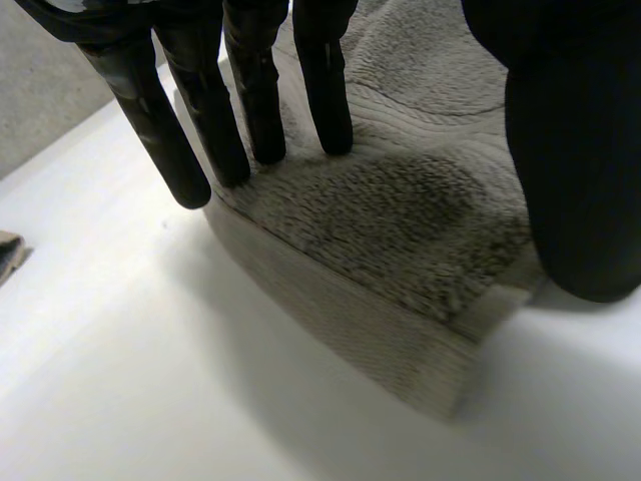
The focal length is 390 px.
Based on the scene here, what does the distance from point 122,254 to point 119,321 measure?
50mm

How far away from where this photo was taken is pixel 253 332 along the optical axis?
138mm

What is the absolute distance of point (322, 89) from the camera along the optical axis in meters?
0.16

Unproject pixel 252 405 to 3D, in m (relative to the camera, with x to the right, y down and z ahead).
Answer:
(-0.021, 0.049, 0.119)

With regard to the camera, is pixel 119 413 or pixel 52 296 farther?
pixel 52 296

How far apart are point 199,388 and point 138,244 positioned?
4.04 inches

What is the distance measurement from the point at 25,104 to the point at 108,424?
0.61 m

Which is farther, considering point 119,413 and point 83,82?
point 83,82

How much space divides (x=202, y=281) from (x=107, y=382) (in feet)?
0.16

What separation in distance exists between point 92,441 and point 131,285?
0.07 meters

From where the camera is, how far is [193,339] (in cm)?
14.3

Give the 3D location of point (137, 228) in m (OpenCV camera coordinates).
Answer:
(-0.100, -0.008, 0.213)

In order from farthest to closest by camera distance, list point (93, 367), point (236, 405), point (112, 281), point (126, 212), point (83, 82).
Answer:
point (83, 82), point (126, 212), point (112, 281), point (93, 367), point (236, 405)

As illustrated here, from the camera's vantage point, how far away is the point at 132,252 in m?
0.20

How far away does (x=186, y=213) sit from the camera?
0.20 m

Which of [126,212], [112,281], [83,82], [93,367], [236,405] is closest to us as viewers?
[236,405]

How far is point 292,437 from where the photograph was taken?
11.0cm

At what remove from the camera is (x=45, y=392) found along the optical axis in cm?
15.1

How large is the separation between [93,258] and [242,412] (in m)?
0.14

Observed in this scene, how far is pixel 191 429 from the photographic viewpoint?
0.12m

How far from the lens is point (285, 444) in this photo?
0.11 m

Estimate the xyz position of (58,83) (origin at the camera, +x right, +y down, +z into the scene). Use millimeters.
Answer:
(-388, -236, 574)

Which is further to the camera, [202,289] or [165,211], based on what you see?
[165,211]
